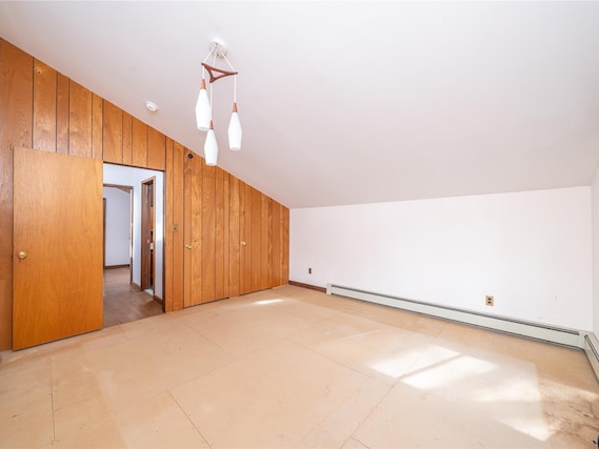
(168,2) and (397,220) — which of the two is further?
(397,220)

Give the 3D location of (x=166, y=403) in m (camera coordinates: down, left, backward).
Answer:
(1.18, 0.87, -1.67)

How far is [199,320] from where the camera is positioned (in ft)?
10.4

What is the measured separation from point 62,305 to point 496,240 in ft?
15.6

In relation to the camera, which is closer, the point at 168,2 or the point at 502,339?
the point at 168,2

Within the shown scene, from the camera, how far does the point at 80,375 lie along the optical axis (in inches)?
77.8

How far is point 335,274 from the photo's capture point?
4410mm

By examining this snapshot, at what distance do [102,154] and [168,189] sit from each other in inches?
31.5

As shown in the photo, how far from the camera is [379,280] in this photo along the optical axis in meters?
3.85

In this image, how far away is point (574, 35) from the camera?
4.43 feet

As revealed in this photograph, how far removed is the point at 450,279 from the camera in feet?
10.5

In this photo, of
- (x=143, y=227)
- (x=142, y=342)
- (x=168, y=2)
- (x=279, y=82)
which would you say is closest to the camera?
(x=168, y=2)

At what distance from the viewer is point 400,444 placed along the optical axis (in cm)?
136

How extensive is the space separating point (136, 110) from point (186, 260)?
200 centimetres

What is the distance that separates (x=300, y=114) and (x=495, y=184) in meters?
2.24

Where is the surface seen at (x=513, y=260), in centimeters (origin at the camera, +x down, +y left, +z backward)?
(40, -237, -278)

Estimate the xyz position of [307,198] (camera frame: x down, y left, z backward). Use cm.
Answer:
(-46, -15, -438)

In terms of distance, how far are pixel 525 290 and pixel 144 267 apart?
5581mm

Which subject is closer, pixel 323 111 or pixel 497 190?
pixel 323 111

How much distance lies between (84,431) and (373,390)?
179 centimetres

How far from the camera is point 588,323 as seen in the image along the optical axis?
241cm

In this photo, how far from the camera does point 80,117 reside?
2.75m

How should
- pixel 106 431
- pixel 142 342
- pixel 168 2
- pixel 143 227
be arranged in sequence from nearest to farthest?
1. pixel 106 431
2. pixel 168 2
3. pixel 142 342
4. pixel 143 227
